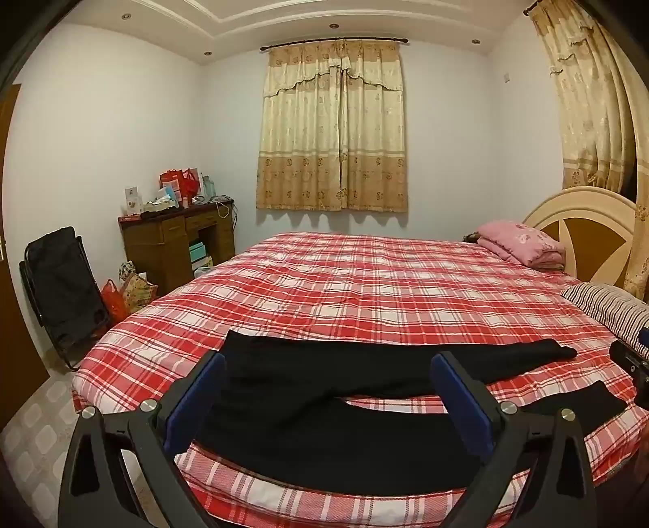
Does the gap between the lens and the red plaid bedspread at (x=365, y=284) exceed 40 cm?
Yes

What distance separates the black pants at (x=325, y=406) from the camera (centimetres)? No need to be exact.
35 cm, roughly.

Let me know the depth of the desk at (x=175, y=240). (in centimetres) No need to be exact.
About 169 cm.

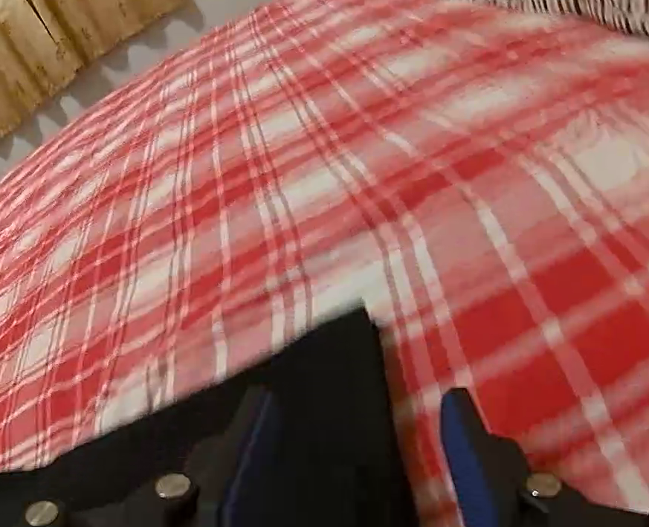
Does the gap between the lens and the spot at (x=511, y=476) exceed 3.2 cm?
Yes

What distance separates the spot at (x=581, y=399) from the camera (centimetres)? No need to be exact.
13 cm, roughly.

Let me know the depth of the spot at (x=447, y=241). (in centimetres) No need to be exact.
About 23 cm.

